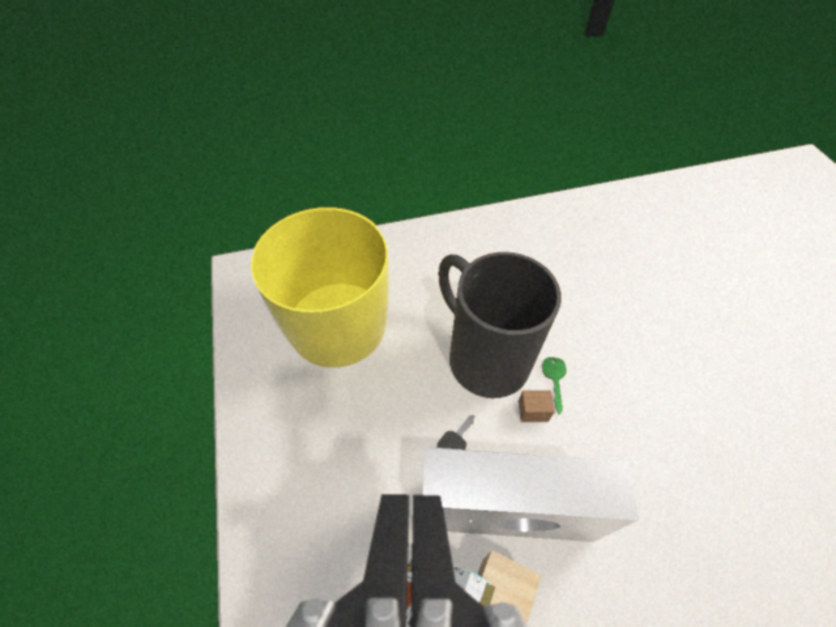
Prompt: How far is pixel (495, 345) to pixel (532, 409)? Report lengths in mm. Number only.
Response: 75

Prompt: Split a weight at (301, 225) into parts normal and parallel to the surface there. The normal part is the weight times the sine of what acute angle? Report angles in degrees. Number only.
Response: 1

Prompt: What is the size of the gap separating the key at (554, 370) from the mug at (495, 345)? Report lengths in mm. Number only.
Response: 9

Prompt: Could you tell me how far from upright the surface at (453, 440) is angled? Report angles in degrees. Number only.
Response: 89

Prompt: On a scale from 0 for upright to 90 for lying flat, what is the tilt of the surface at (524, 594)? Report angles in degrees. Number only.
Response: 90

